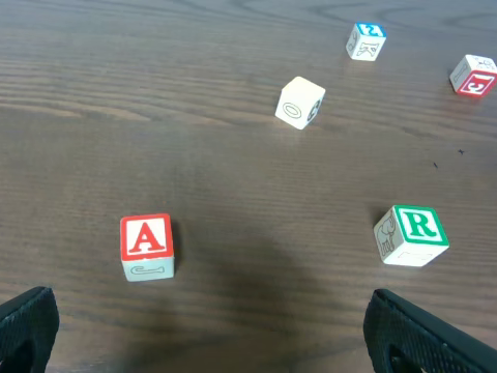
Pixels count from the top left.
### Relative to my gripper, is the block at (x=409, y=233) on the left or the right?
Right.

### What's the forward offset of the cube at (x=301, y=97) from the fingertips along the tool axis?
About 8.8 inches along the axis.

### Tell me the horizontal and vertical moves to align the end effector with the cube at (x=301, y=97).
I'd say 3.2 inches to the right and 0.5 inches up.

